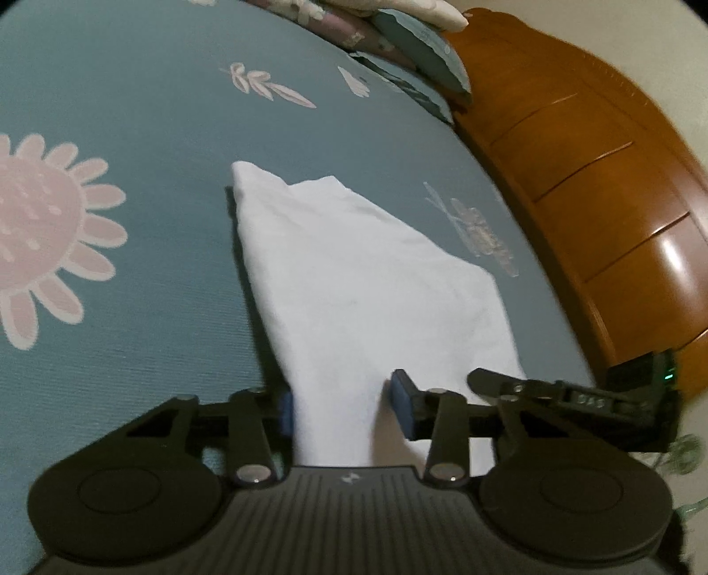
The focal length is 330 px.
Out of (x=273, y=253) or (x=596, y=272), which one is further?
(x=596, y=272)

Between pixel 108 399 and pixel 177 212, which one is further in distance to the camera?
pixel 177 212

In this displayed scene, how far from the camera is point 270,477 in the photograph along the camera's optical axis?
0.061m

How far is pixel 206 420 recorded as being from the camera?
0.086m

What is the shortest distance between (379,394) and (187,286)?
106 mm

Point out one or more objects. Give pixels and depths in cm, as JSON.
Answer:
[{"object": "white cloth", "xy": [354, 274], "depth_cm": 18.8}, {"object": "blue bedsheet", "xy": [155, 110], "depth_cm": 17.9}]

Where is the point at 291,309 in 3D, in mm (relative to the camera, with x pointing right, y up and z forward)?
(-26, -4, 143)

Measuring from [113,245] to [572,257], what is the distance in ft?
2.731

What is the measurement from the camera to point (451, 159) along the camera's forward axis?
0.659m

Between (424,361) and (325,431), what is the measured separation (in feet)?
0.279

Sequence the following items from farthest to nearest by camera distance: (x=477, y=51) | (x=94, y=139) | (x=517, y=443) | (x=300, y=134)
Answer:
(x=477, y=51) → (x=300, y=134) → (x=94, y=139) → (x=517, y=443)

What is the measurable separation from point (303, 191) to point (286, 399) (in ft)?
0.478

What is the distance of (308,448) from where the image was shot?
0.391ft

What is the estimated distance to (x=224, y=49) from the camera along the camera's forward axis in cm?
29.5

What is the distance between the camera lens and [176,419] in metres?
0.078

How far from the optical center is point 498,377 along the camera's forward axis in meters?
0.206

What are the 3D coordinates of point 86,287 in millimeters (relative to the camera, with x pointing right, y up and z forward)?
(-111, 5, 106)

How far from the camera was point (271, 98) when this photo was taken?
29.1 centimetres
